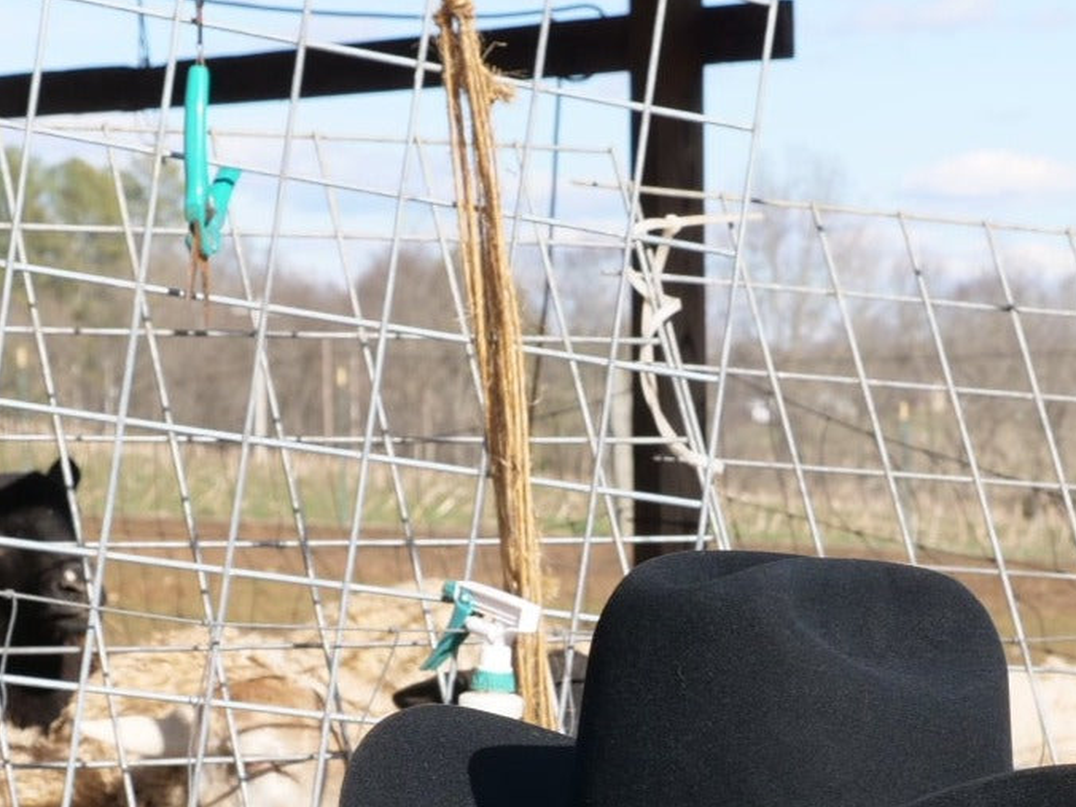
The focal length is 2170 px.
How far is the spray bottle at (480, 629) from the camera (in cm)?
270.7
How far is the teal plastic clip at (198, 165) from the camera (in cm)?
281.6
